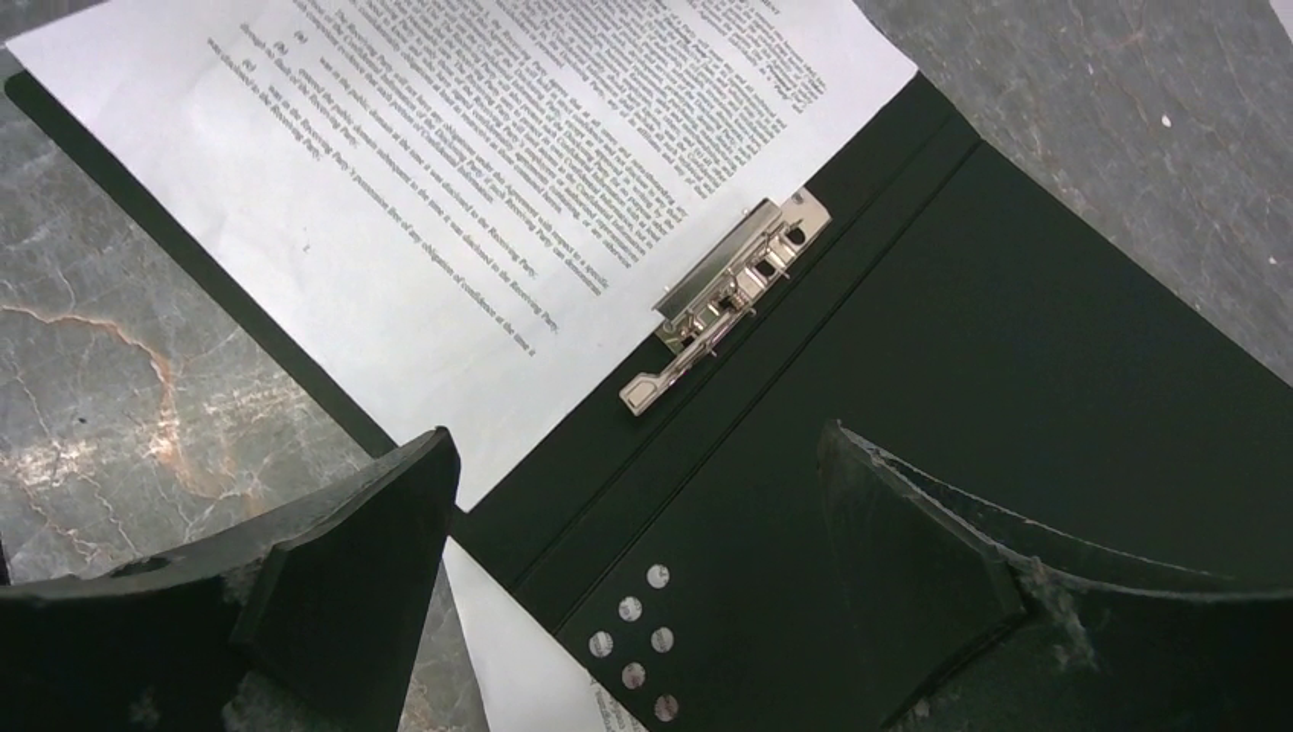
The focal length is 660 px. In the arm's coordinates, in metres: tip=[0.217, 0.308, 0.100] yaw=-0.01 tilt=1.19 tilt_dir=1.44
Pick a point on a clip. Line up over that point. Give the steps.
Clip: at (642, 394)
Where the gripper would land: (566, 483)
Gap right in the picture ≈ 0.025 m
Gap up in the picture ≈ 0.032 m
Picture right, in the arm's axes = (cos(yaw), sin(yaw)) = (cos(-0.01), sin(-0.01)) = (1.000, -0.010)
Picture up, in the arm's axes = (-sin(yaw), cos(yaw)) = (0.010, 1.000)
Move = gap right × picture right + gap up × picture up = 0.025 × (1.000, -0.010) + 0.032 × (0.010, 1.000) = (0.025, 0.032) m
Goal = tip + move = (0.217, 0.308) + (0.025, 0.032) = (0.242, 0.340) m
Length of the move = √(0.025² + 0.032²) = 0.041 m
Lined up already (within 0.02 m)? 0.041 ≥ 0.02, so no
